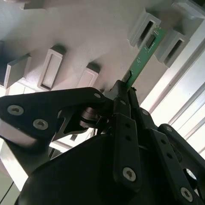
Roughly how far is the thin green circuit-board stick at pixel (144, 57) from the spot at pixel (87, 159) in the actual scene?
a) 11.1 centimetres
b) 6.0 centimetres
a) 11.1 centimetres
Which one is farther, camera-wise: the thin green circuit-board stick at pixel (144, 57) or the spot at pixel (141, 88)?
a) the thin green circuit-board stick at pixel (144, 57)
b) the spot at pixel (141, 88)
b) the spot at pixel (141, 88)
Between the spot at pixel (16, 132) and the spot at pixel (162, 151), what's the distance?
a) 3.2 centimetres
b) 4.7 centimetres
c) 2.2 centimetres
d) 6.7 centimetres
d) 6.7 centimetres
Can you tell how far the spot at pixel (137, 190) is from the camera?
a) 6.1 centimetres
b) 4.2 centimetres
a) 6.1 centimetres
